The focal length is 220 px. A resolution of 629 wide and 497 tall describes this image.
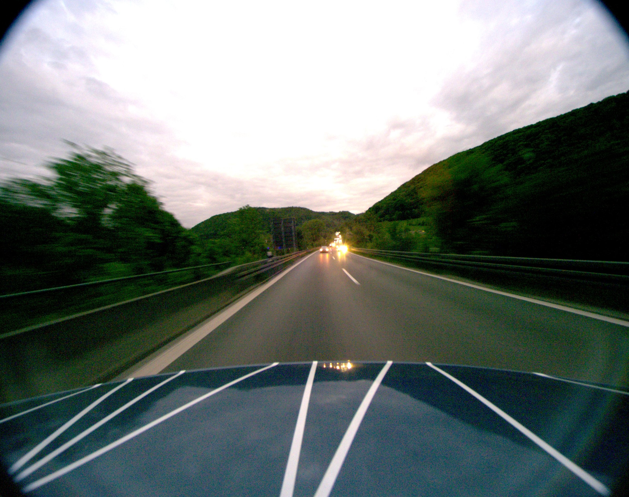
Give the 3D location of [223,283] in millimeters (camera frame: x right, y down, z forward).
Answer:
(-2675, 932, 6378)

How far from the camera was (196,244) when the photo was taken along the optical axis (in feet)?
79.9

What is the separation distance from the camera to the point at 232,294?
691 cm

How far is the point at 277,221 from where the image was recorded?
41.0 metres

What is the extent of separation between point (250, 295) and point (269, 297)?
0.85 meters

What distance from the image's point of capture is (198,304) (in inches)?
200

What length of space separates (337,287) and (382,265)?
411 inches

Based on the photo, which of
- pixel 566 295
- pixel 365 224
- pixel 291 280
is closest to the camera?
pixel 566 295

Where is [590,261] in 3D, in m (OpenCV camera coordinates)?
(9.43, 0.36, 7.59)

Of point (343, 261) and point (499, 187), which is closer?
point (499, 187)

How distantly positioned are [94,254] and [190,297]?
62.2ft

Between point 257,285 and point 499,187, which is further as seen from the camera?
point 499,187

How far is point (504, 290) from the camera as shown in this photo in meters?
7.55

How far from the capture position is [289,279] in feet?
38.8

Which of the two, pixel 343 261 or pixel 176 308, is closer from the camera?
pixel 176 308

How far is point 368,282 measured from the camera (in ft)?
34.7

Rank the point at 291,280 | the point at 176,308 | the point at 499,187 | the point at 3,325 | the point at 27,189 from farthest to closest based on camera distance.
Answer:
the point at 27,189 > the point at 499,187 > the point at 291,280 > the point at 3,325 > the point at 176,308

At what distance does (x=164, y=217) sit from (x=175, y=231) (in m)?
4.24

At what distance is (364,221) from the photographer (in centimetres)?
7787

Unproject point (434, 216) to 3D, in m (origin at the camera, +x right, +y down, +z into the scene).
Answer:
(7.33, -2.13, 13.62)

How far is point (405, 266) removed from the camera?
53.6ft

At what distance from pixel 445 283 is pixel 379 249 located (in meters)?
24.4

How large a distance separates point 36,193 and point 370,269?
87.2ft
